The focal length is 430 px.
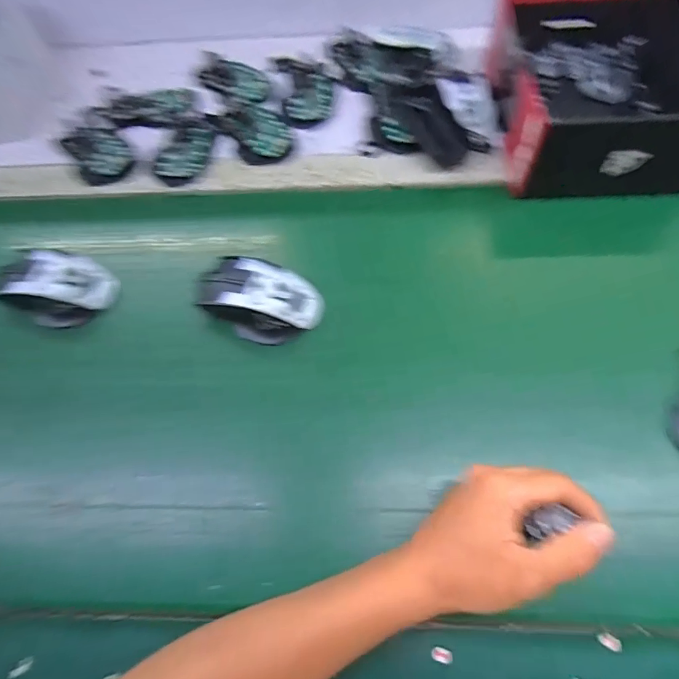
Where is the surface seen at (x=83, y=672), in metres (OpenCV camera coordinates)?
(-0.203, 0.264, 0.344)

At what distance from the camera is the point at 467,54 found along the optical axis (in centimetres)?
56.8

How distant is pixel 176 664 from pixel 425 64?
62.3 centimetres

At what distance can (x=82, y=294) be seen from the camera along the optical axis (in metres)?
0.416

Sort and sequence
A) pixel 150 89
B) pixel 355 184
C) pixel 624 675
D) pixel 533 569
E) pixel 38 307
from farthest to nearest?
pixel 150 89 > pixel 355 184 > pixel 38 307 > pixel 624 675 > pixel 533 569

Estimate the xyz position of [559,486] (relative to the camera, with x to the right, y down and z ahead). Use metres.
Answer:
(0.136, 0.090, 0.267)

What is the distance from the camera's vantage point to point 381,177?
483mm

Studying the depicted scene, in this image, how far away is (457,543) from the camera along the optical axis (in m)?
0.258

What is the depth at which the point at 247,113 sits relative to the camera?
1.731 ft

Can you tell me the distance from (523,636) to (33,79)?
33.59 inches

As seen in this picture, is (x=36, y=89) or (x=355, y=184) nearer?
(x=355, y=184)

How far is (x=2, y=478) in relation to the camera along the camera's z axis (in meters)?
0.398

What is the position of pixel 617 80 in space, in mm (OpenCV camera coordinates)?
(326, -305, 510)

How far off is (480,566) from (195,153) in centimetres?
50.0

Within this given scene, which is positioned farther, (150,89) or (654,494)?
(150,89)

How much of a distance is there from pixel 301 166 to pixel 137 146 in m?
0.204

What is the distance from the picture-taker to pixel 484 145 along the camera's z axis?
48.1 centimetres

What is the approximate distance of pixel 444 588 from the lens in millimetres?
251

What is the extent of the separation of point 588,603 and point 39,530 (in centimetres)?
49.1

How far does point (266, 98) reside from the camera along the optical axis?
0.545 metres

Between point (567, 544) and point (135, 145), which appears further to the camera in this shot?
point (135, 145)

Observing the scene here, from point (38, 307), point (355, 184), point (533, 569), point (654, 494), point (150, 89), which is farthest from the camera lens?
point (150, 89)

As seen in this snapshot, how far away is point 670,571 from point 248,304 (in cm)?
37.7
